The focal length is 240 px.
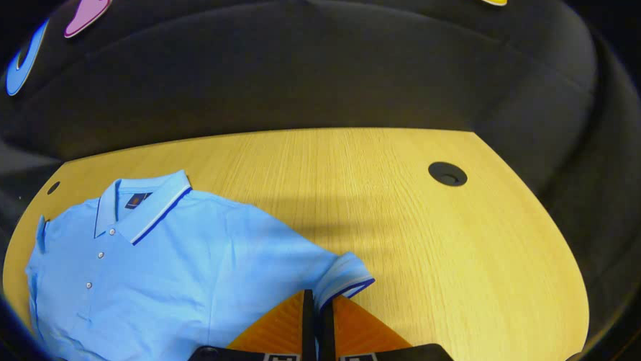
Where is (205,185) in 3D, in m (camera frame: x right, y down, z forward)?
(-0.148, 0.006, 0.271)

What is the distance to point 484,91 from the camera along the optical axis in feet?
0.954

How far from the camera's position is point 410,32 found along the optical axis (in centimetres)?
22.5

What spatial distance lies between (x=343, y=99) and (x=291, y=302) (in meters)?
0.304

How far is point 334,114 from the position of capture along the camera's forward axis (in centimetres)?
34.8

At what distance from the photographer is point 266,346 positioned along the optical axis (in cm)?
7.2

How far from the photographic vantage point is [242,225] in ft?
0.710

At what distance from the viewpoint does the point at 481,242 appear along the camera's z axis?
18.4 centimetres

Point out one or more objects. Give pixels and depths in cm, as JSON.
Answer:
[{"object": "shirt", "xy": [178, 271], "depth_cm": 16.9}]

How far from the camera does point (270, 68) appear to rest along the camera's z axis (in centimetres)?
27.4

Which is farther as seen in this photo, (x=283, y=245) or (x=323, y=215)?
(x=323, y=215)

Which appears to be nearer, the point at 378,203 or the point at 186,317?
the point at 186,317

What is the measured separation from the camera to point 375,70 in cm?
28.0

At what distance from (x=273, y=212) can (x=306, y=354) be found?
0.577 feet

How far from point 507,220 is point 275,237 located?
262 millimetres

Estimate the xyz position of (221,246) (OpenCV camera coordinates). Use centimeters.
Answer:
(-9.4, 7.0, 19.6)

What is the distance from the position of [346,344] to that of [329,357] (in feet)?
0.039

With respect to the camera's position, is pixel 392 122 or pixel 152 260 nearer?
pixel 152 260
